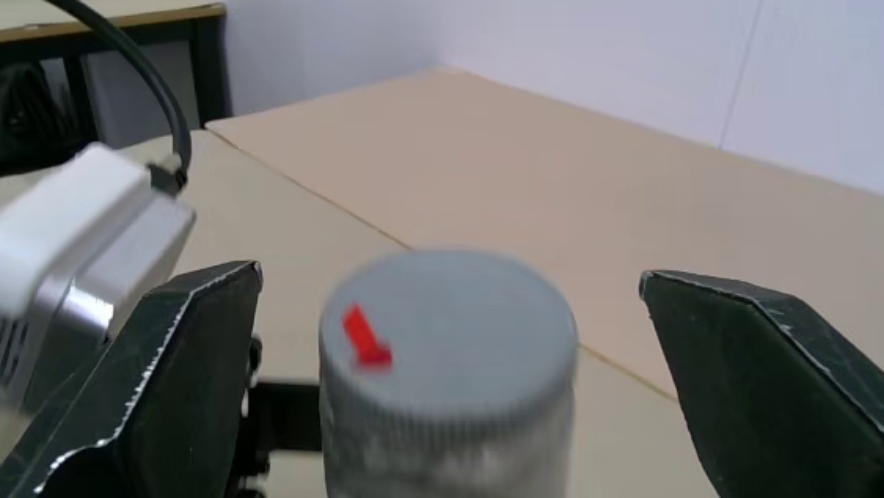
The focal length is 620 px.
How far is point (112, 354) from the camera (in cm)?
6.6
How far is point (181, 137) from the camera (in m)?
0.177
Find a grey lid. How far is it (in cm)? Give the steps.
Location: (479, 330)
Edge pixels: (321, 340), (577, 340)
Apparent size = 577 - 321 = 256 px
Physical size ~ 4.4 cm
Distance from the camera = focal length * physical size / apparent size = 620 * 4.4 / 256 = 10.7 cm
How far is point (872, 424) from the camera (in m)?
0.058
